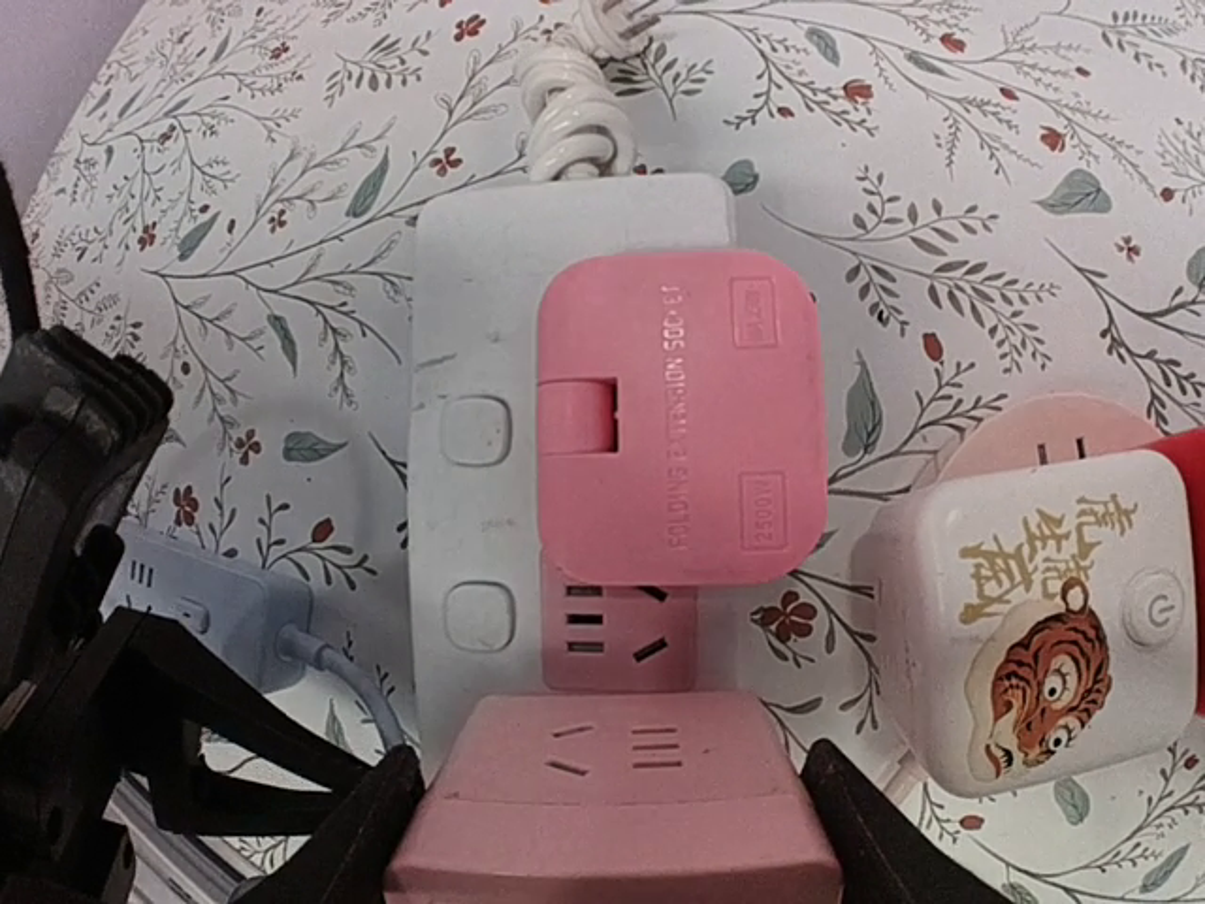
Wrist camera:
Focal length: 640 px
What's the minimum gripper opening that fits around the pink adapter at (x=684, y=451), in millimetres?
51 millimetres
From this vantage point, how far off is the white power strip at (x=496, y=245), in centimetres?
13.4 centimetres
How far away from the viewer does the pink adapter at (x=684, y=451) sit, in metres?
0.110 metres
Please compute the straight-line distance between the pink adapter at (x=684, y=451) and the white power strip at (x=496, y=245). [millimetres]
63 millimetres
